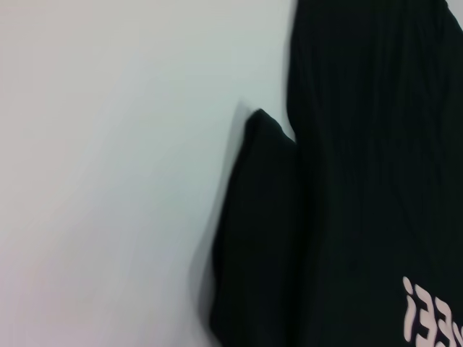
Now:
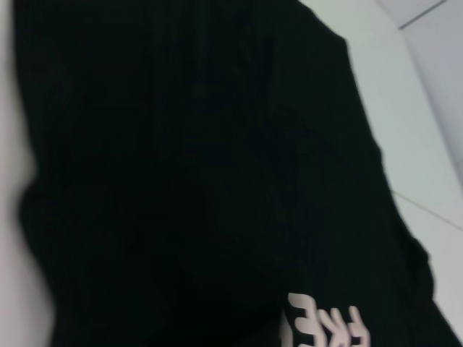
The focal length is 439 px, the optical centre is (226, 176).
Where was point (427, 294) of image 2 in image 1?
out of view
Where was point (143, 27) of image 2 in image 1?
[372, 34]
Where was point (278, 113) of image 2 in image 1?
[447, 141]
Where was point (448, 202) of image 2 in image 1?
out of view
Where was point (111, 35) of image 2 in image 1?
[354, 34]
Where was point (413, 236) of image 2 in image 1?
out of view
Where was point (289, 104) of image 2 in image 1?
[455, 136]
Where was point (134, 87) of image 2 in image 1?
[362, 80]
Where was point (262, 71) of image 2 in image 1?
[442, 100]
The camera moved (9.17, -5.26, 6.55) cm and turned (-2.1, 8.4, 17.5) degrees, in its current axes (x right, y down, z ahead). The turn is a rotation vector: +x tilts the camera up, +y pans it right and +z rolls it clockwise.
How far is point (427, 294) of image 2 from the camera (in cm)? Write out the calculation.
In image 1: out of view, so can't triangulate
Estimated depth ≈ 53.0 cm
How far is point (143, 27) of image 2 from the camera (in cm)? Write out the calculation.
In image 1: (372, 34)
Lens distortion: small
Corrected for the turn = (372, 34) rotated by (2.1, -8.4, -17.5) degrees = (256, -7)
Parallax in x = 256 − 143 = 113 px
Pixels from centre = 256 − 226 = 30 px
Depth = (focal length × move right − pixels from centre × move ahead) ÷ parallax = (439 × 9.17 − 30 × 6.55) ÷ 113 = (4025.63 − 196.5) ÷ 113 = 3829.13 ÷ 113 = 33.9 cm
